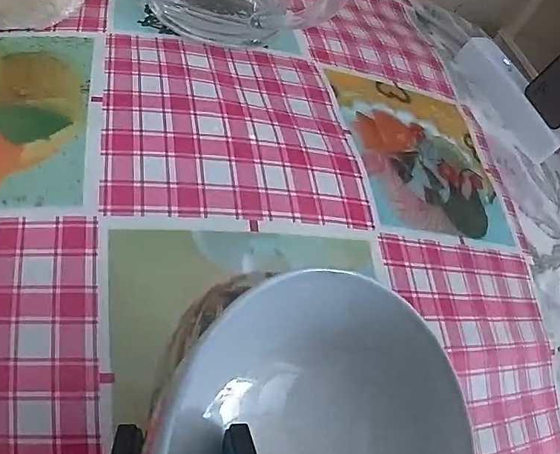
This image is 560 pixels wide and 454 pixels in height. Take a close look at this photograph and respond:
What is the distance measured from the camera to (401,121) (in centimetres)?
27.0

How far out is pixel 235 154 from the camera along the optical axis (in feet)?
0.66

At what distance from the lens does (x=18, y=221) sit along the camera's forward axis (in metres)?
0.15

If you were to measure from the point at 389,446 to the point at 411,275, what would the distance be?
0.293 ft

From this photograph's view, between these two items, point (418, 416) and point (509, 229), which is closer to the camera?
point (418, 416)

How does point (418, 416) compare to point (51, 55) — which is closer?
point (418, 416)

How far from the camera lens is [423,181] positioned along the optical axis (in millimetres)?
247

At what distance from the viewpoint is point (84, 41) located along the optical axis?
21.1 cm

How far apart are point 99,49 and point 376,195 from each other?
0.512ft

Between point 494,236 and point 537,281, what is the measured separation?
4.5cm

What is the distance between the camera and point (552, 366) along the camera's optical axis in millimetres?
229

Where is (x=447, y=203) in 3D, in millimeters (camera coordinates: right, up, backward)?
(95, 17, -247)

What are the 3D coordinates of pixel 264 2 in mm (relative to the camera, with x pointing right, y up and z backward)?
(-2, 128, -238)

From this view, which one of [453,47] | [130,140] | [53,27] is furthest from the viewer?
[453,47]

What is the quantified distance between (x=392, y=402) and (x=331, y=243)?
0.08m

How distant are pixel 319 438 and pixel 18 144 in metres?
0.16

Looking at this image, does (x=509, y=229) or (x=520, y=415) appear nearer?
(x=520, y=415)

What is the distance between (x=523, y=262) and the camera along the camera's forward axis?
0.26m

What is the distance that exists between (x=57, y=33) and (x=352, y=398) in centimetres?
22.5

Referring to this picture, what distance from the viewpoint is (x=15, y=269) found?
140 mm

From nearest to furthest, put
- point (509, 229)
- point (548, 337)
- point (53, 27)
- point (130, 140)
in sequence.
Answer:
point (130, 140)
point (53, 27)
point (548, 337)
point (509, 229)

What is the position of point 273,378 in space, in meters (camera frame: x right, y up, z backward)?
(-0.001, -0.047, -0.138)

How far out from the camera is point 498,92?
34.4cm
